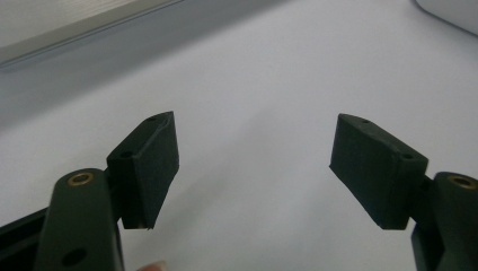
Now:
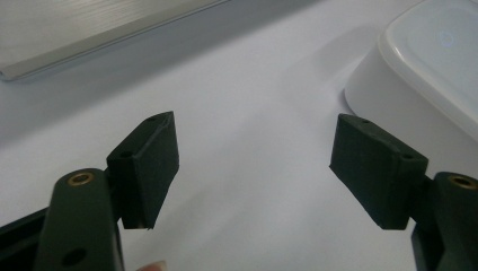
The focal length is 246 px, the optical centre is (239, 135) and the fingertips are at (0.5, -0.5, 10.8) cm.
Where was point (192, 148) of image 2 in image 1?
[192, 146]
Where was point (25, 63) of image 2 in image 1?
[7, 50]
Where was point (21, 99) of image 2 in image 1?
[5, 88]
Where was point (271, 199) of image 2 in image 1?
[272, 197]
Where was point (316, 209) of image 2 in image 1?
[319, 207]
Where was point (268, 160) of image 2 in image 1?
[271, 158]
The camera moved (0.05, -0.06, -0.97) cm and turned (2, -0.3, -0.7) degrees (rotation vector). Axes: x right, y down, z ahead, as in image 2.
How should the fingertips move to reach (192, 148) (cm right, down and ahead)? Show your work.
Match in image 1: (192, 146)
Lens distortion: small
With the camera's turn undone = (192, 146) rotated by (-2, 0.3, 0.7) degrees = (193, 154)
Shift in y = 154 - 148 = 6 px, too small to triangulate
Depth by eye ~ 16.5 cm
Right of the camera = (x - centre x) * depth / focal length = (192 - 239) * 16.5 / 246 = -3.2 cm
Down from the camera = (y - centre y) * depth / focal length = (148 - 135) * 16.5 / 246 = 0.9 cm
From the fingertips = (right, down, depth) - fingertips = (-3.2, 0.9, 16.5) - (0.5, -0.5, 10.8) = (-3.7, 1.4, 5.7) cm
Would closing now pinch that exact spot? no
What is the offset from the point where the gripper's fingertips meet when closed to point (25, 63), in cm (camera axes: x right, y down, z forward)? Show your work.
Match in image 1: (7, 50)
Lens distortion: small, but the point shifts too little to triangulate reliably
Depth by eye ~ 16.8 cm
Right of the camera ~ -14.8 cm
Down from the camera ~ -5.0 cm
From the fingertips = (right, down, depth) - fingertips = (-14.8, -5.0, 16.8) - (0.5, -0.5, 10.8) = (-15.3, -4.5, 6.0) cm
Would closing now pinch that exact spot? no
